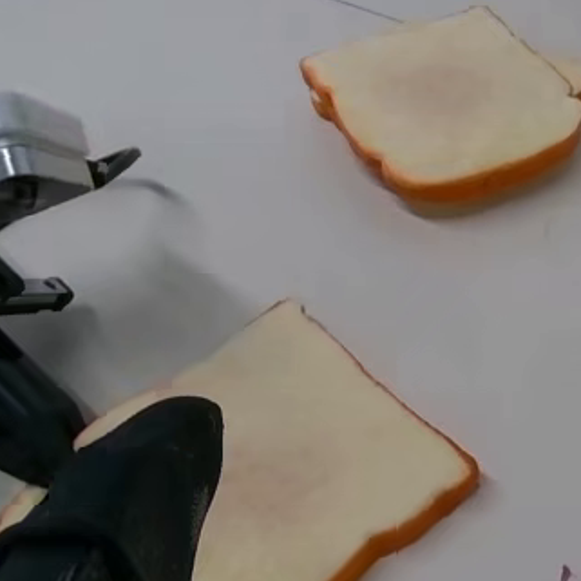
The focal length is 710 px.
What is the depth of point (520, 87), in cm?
33.7
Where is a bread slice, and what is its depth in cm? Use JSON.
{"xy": [458, 114], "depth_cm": 32.8}
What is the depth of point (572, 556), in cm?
21.1
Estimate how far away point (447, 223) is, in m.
0.32
